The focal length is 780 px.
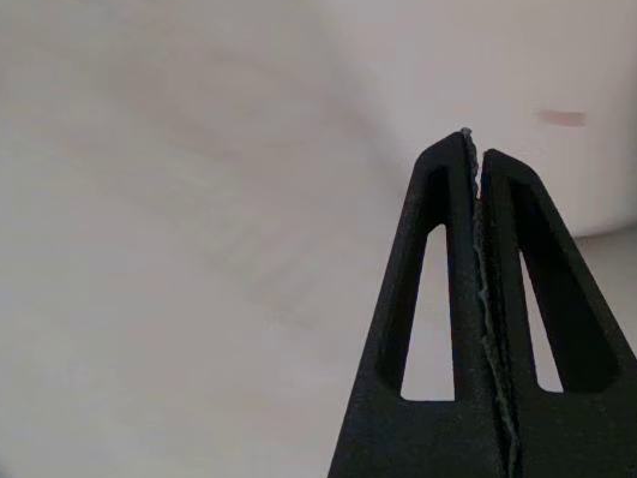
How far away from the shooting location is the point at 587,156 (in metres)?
0.36

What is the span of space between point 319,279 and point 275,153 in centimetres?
10.9

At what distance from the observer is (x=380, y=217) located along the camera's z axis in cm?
50.4

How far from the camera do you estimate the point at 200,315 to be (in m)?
0.52

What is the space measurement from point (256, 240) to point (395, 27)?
249 millimetres

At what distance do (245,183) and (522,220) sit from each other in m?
0.45

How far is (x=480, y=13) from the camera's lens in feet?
0.92

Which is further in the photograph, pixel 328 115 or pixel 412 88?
pixel 328 115

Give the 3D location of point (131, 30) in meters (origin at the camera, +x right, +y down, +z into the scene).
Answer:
(-0.156, -0.176, 0.670)

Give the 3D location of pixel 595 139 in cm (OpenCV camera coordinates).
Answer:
(12.9, -4.6, 35.3)

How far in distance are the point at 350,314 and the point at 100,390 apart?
0.17 meters

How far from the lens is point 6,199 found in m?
0.63

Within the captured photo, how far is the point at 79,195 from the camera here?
60.3 cm

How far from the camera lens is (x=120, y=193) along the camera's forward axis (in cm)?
59.1

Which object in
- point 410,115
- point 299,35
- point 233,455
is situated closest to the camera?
point 410,115

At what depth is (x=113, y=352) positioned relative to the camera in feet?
1.74

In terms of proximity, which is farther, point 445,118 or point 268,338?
point 268,338

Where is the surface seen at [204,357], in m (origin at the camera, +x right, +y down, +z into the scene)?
(-0.070, 0.073, 0.504)

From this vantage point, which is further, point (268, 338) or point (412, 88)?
point (268, 338)

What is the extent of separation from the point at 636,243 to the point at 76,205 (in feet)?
1.30

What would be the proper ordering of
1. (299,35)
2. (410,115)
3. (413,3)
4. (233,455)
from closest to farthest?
(413,3) → (410,115) → (233,455) → (299,35)

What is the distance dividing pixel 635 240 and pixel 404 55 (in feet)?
0.65

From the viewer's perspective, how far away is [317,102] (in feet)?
1.86
